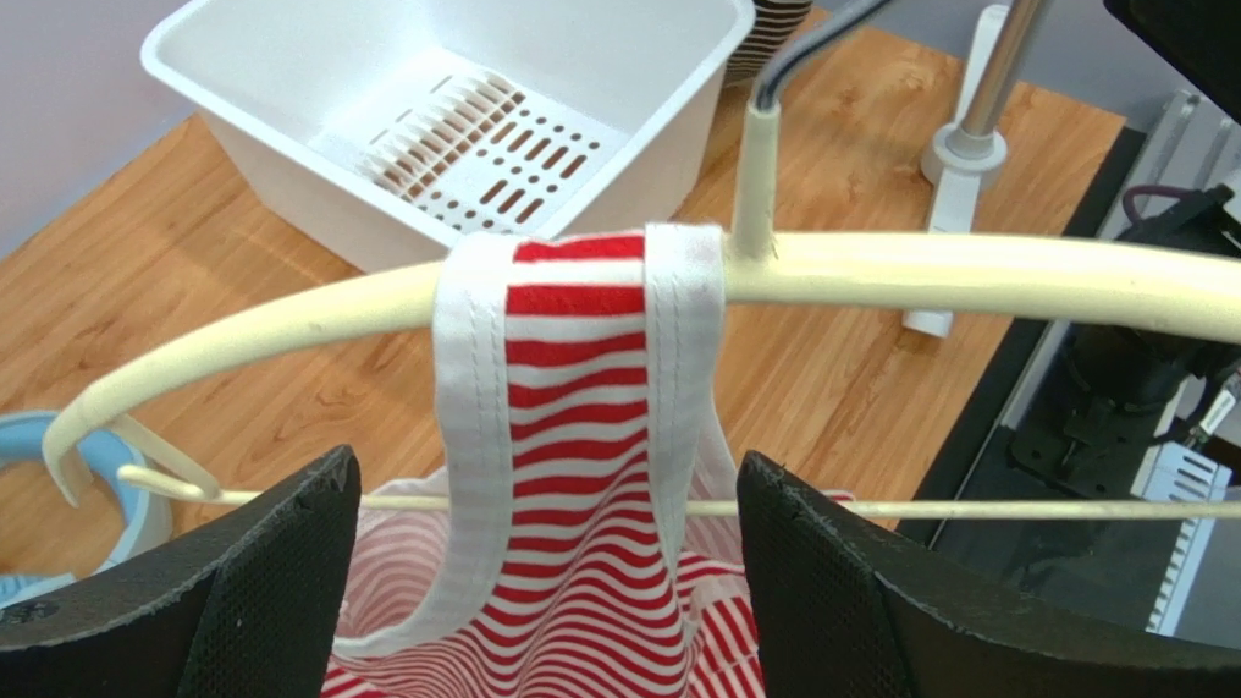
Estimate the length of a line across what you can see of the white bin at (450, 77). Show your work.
Real size ~ 33.8 cm
Opposite edges: (186, 97), (716, 97)
Size in the image = 716 - 186 = 530 px
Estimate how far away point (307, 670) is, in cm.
11.8
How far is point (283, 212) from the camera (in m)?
0.620
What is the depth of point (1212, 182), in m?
0.618
